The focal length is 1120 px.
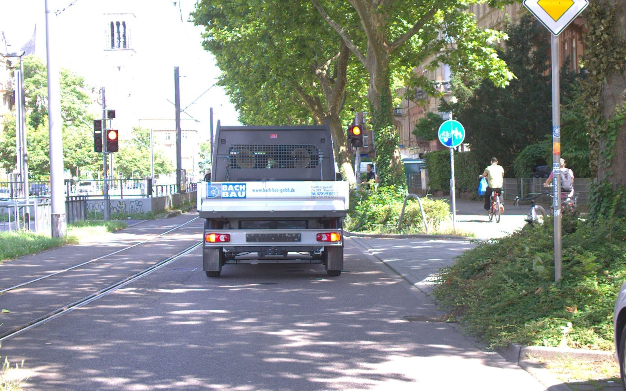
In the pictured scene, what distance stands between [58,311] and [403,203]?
51.4 feet

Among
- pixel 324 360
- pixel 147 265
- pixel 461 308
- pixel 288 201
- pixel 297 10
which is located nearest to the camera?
pixel 324 360

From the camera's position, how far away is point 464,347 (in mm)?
9677

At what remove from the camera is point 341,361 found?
29.8 ft

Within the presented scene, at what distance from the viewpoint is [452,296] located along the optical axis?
39.6 ft

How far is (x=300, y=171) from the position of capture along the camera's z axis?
57.2 ft

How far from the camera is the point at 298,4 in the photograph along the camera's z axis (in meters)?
33.8

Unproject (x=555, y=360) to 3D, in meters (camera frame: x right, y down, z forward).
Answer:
(1.87, 1.29, 8.54)

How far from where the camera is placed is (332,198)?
15051mm

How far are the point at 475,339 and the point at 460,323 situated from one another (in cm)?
110

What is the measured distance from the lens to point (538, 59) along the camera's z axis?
47637 millimetres

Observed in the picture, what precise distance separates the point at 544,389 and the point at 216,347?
317 centimetres

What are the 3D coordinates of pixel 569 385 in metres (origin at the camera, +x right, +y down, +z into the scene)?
(1.80, 1.34, 7.79)

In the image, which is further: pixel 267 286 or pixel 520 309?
pixel 267 286

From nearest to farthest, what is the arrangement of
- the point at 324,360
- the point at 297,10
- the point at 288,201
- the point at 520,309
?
1. the point at 324,360
2. the point at 520,309
3. the point at 288,201
4. the point at 297,10

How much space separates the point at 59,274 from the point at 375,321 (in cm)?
778

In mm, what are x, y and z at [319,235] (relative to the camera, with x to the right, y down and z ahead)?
(121, 598, 15485)

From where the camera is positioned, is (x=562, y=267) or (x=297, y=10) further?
(x=297, y=10)

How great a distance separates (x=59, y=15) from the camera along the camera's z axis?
25460 mm

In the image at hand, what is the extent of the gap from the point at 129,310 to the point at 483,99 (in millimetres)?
35870

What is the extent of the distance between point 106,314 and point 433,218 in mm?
14067

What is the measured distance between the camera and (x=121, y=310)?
12613 mm

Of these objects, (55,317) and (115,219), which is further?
(115,219)
